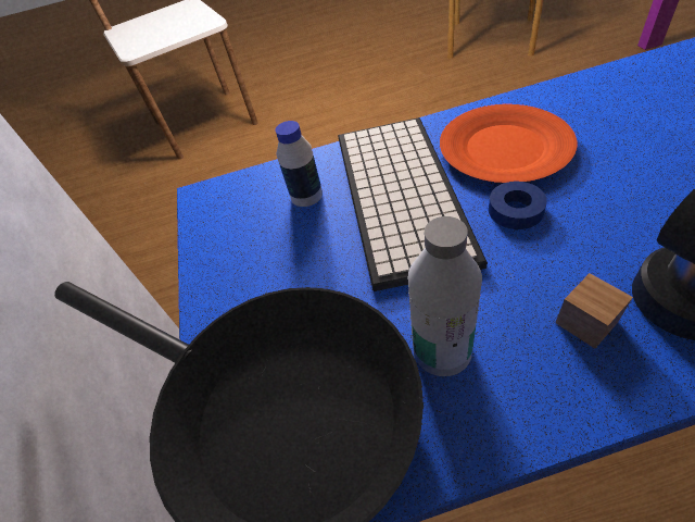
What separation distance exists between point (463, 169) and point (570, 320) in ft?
0.829

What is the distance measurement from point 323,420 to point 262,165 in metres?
0.419

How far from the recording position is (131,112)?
7.735 ft

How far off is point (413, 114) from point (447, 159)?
4.744 feet

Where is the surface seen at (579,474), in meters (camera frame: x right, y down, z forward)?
(0.509, 0.468, 0.971)

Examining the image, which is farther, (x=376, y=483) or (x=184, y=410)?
(x=184, y=410)

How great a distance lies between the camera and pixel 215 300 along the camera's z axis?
0.527 metres

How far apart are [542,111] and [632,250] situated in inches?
10.37

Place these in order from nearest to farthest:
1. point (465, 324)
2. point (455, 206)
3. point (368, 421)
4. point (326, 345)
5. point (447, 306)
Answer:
point (447, 306) → point (465, 324) → point (368, 421) → point (326, 345) → point (455, 206)

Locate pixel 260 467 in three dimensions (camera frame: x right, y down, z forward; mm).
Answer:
(-77, 182, 392)

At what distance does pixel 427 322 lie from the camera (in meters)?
0.361

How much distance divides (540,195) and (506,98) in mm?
250

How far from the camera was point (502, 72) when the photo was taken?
206.8 centimetres

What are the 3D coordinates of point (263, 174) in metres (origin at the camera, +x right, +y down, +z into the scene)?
(-0.128, -0.131, 0.672)

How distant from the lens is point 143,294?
0.816 metres

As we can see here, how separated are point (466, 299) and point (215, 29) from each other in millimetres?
1802

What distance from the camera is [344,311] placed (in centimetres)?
45.3

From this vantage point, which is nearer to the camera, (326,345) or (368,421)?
(368,421)

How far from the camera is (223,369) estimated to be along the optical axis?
0.457 meters

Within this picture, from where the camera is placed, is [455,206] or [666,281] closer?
[666,281]

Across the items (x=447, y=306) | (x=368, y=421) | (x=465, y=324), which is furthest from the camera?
(x=368, y=421)

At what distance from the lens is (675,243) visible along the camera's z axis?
0.374 metres

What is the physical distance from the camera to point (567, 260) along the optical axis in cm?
48.9
